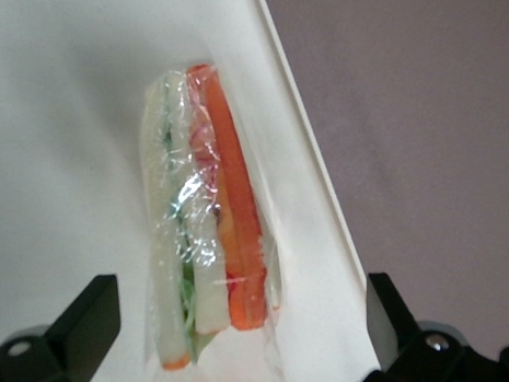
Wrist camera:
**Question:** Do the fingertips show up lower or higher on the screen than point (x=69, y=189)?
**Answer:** lower

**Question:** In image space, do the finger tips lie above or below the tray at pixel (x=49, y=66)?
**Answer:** below

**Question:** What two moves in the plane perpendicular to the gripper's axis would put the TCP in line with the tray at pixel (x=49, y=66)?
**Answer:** 11.6 cm left and 8.0 cm up

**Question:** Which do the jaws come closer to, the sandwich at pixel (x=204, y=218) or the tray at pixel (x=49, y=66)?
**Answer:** sandwich

